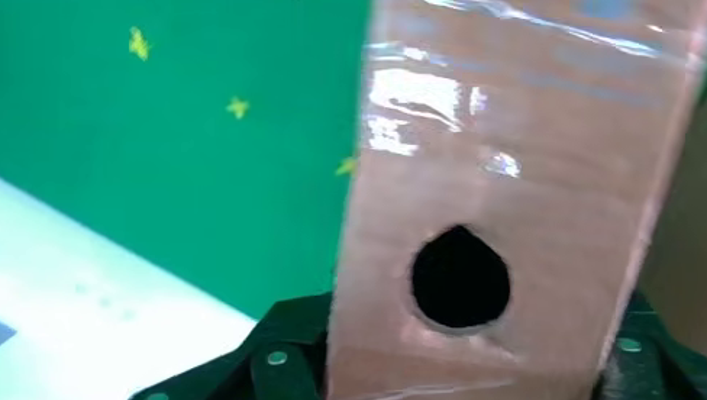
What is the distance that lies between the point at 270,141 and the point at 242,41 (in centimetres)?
5.4

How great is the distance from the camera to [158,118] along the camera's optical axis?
1.237ft

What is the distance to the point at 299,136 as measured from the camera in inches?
14.04

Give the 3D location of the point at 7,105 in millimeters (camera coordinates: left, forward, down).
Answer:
(202, 401, -54)

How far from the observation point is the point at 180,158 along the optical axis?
382 millimetres

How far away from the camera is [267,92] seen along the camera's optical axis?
13.90 inches

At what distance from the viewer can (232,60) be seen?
35.2cm

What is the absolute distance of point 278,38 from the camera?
34.1cm

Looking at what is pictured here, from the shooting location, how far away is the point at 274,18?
1.109ft

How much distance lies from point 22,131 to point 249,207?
146mm

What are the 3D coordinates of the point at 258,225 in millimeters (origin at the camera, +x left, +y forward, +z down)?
(55, 384, 16)

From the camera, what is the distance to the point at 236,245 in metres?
0.393

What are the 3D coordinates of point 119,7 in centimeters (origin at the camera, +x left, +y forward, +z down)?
(12.3, 36.0, -10.1)

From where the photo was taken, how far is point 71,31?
372mm
